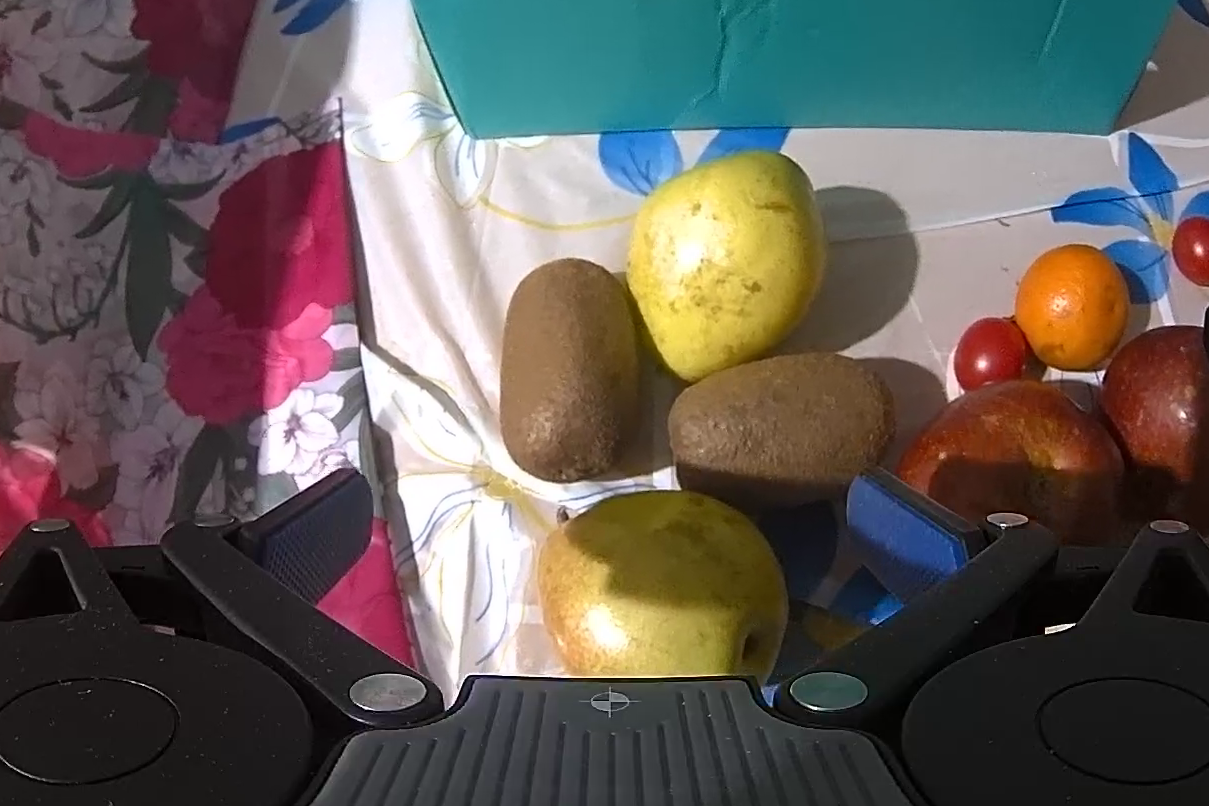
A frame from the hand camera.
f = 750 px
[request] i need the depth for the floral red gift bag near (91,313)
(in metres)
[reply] 0.258
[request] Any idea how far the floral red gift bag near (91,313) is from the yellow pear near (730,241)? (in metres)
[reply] 0.254
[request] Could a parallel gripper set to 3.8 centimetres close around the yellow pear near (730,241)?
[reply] No.
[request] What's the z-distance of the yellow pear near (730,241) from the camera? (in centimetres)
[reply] 20.6
